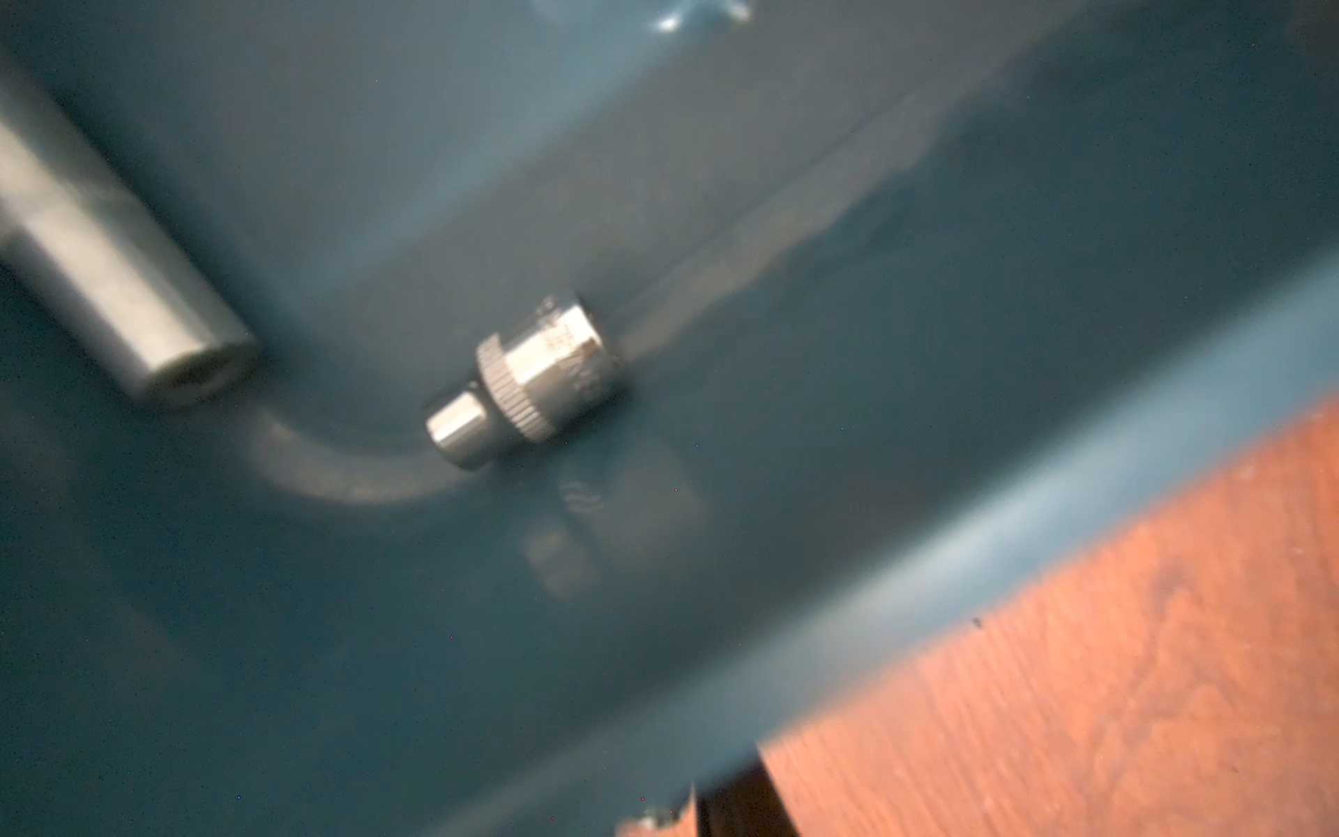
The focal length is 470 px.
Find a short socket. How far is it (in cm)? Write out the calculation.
Location: (551, 367)
Opposite edges: (435, 443), (599, 333)
Size in pixels = √((599 − 435)² + (443 − 333)²) = 197 px
Actual size ≈ 2.9 cm
Distance from the camera = focal length × actual size / size in pixels = 470 × 2.9 / 197 = 6.9 cm
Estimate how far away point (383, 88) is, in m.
0.072
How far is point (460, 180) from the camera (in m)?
0.074
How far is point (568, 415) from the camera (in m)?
0.070
